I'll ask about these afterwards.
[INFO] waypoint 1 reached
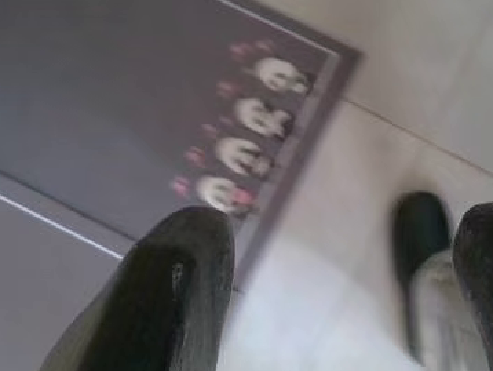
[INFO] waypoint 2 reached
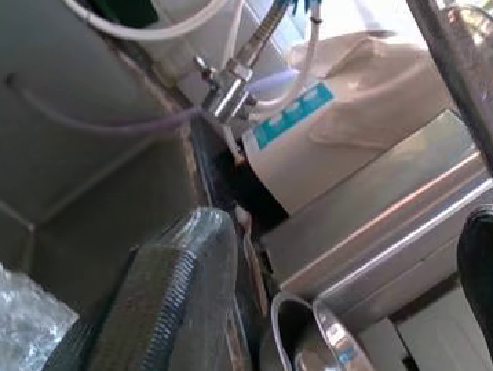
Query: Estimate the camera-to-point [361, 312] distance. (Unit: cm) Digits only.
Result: 49.2
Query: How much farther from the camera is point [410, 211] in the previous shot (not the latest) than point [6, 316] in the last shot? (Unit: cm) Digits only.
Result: 45.8
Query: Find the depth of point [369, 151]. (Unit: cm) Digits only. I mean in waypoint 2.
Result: 57.0
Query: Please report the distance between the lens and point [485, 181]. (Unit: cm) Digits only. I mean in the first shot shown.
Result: 60.5
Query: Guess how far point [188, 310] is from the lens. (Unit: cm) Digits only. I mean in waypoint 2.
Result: 7.0
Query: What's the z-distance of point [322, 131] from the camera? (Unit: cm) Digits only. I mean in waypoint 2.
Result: 57.7
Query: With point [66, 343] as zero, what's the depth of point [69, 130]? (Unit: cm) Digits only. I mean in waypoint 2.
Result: 53.3
